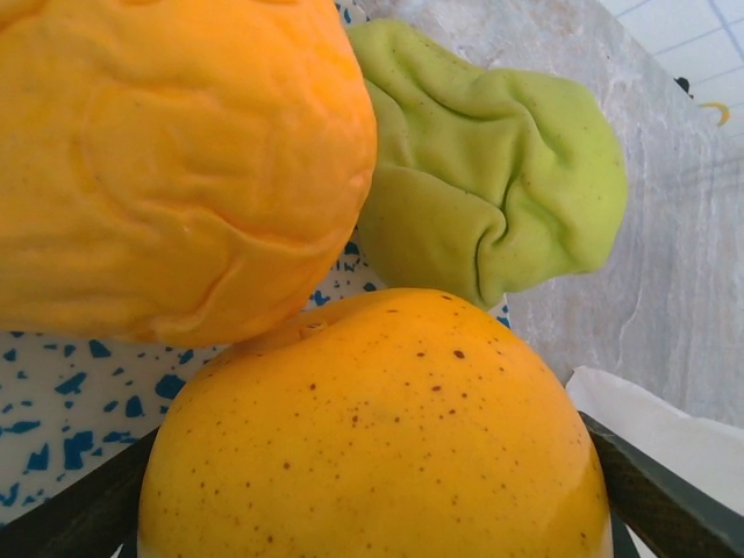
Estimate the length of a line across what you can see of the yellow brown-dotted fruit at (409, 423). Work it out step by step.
Real span: about 6.7 cm
Edge pixels: (163, 423), (584, 423)
Apparent span = 584 - 163 = 421 px
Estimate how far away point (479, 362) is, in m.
0.069
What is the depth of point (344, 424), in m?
0.061
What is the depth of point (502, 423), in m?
0.064
